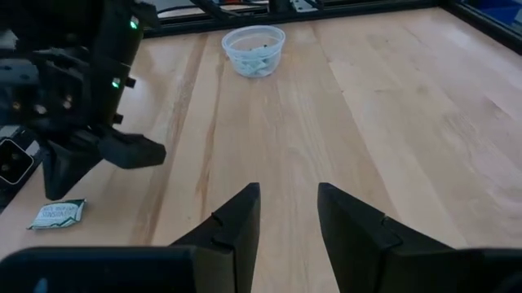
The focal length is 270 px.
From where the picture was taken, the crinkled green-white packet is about 27.4 cm away.
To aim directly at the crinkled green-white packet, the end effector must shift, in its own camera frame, down.
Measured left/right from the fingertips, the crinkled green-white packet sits 22.3 cm left.
